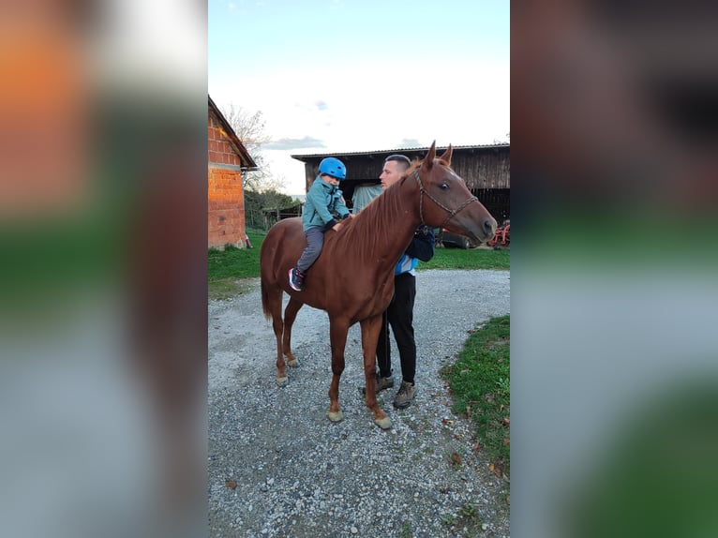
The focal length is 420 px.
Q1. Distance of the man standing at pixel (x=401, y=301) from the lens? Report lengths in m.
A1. 3.111 m

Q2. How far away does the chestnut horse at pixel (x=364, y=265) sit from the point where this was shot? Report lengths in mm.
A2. 2822 mm

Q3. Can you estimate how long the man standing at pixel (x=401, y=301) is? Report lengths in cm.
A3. 187.8 cm

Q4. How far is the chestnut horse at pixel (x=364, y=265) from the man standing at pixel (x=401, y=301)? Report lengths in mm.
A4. 482 mm

